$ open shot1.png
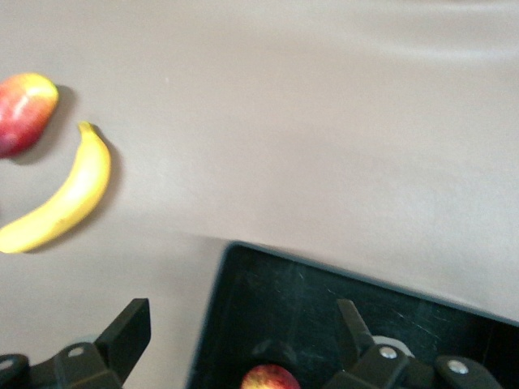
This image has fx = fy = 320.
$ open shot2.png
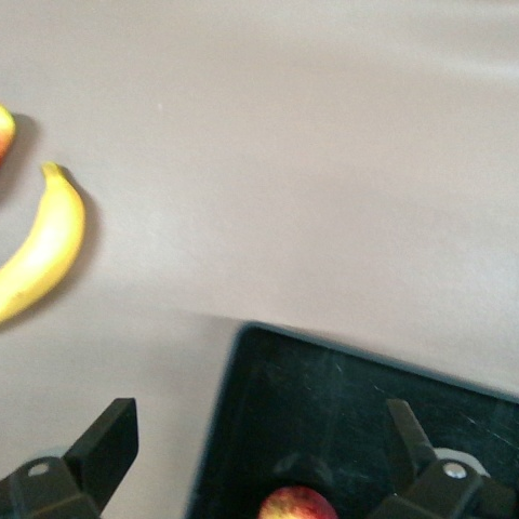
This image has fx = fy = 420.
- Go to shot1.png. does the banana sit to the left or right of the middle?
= left
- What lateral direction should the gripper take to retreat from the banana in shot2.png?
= right
